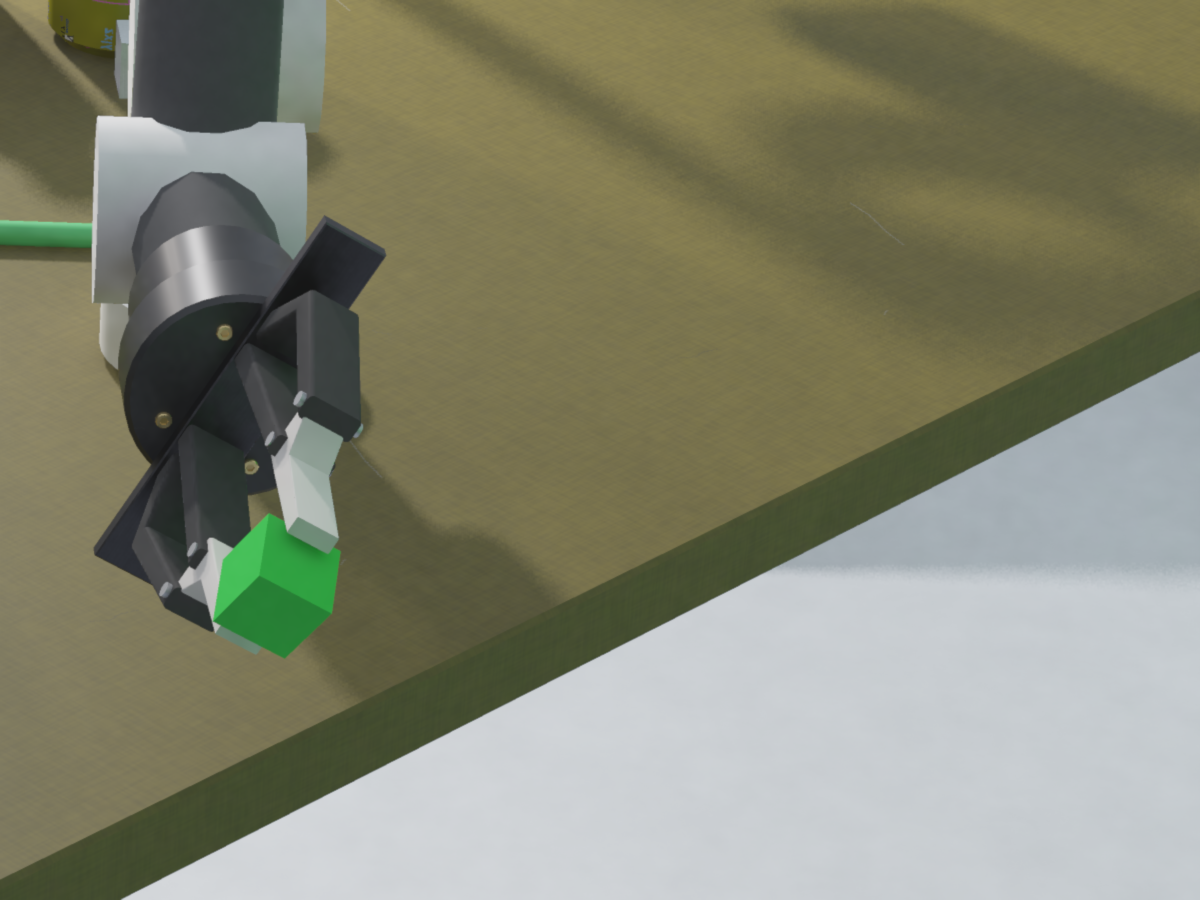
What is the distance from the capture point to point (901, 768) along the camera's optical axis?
317.5cm

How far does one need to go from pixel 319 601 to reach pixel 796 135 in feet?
2.303

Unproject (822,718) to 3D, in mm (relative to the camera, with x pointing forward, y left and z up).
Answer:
(3225, -151, -183)

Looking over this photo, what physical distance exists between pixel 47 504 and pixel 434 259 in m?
0.256

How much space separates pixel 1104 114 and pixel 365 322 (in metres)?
0.398

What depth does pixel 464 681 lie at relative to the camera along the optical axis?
1.576 metres

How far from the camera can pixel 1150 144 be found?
2000 mm

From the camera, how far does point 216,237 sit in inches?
57.85

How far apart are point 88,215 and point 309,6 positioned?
0.215 m

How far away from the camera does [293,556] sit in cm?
132.0

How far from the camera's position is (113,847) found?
1.462 meters

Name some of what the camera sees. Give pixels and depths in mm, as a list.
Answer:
- block [275,588]: 1310 mm

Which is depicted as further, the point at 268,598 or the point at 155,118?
the point at 155,118

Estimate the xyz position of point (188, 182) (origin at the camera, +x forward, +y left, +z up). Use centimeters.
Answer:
(151.9, 13.2, 8.6)

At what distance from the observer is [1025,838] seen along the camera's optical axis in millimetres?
3110

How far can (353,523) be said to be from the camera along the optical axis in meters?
1.645

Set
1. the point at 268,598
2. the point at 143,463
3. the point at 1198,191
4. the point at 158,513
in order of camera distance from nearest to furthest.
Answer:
1. the point at 268,598
2. the point at 158,513
3. the point at 143,463
4. the point at 1198,191

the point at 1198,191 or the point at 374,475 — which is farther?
the point at 1198,191
